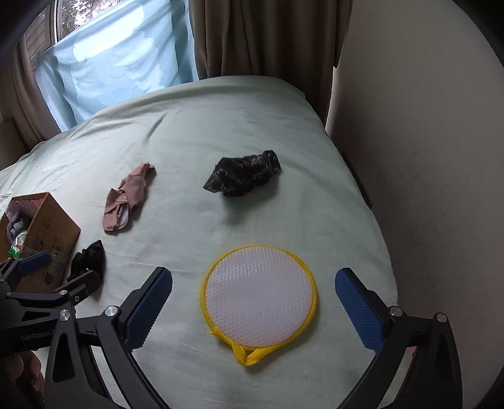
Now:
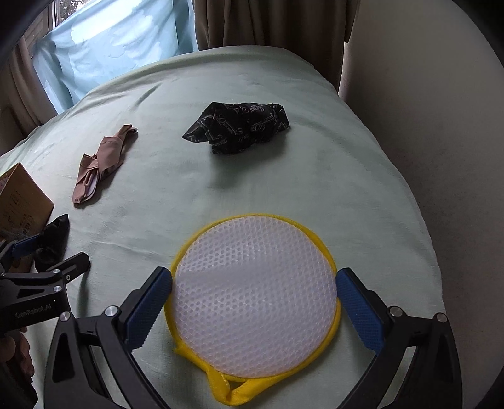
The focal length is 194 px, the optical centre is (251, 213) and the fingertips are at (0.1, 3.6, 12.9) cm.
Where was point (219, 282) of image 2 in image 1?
[236, 288]
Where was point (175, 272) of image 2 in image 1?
[206, 283]
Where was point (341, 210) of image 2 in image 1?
[319, 238]
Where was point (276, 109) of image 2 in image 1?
[270, 158]
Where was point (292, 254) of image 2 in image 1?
[284, 270]
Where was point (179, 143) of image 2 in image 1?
[195, 185]
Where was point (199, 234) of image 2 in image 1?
[221, 258]
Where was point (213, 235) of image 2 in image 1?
[230, 259]
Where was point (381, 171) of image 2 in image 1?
[351, 205]
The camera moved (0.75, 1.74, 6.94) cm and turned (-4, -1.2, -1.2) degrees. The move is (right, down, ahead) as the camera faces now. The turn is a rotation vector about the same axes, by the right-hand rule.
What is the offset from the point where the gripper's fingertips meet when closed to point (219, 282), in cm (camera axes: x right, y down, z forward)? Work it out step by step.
Same point in image 1: (236, 288)
Lens distortion: small
Without the rotation = (236, 288) rotated by (4, 1.2, 1.2) degrees = (239, 272)
Disparity in x = 239 - 219 = 20 px
Pixels from centre = 239 - 251 = -12 px
Depth = (focal length · move right - pixels from centre · move ahead) / disparity = (194 · 0.75 - (-12) · 6.94) / 20 = (145.5 - (-83.28)) / 20 = 228.78 / 20 = 11.4 cm
Right of the camera ≈ -2.0 cm
Down from the camera ≈ 4.3 cm
Offset = (right, down, depth) - fingertips = (-2.0, 4.3, 11.4) - (0.1, 3.6, 12.9) = (-2.1, 0.7, -1.5) cm
Between the fingers? maybe
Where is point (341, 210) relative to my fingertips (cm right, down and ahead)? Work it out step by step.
Same point in image 1: (319, 238)
Lens distortion: too large to triangulate
Depth ≈ 14.2 cm
Right of the camera ≈ 7.2 cm
Down from the camera ≈ -0.3 cm
Offset = (right, down, depth) - fingertips = (7.2, -0.3, 14.2) - (0.1, 3.6, 12.9) = (7.1, -3.9, 1.3) cm
Between the fingers? no
